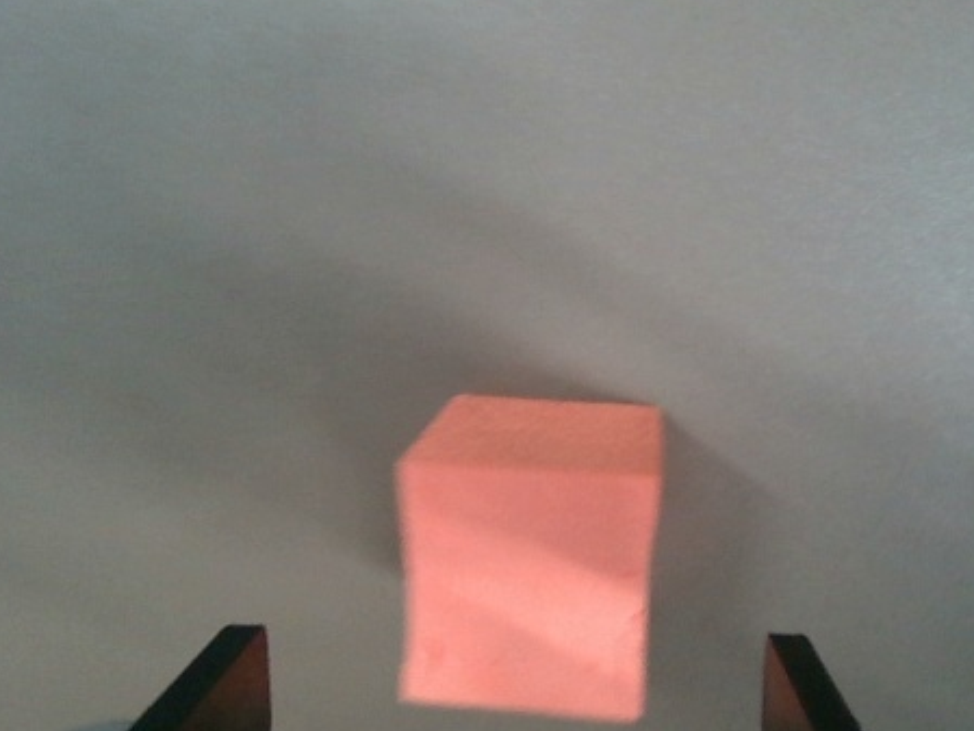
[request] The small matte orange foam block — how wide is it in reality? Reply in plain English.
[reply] The width across the small matte orange foam block works out to 2.2 in.
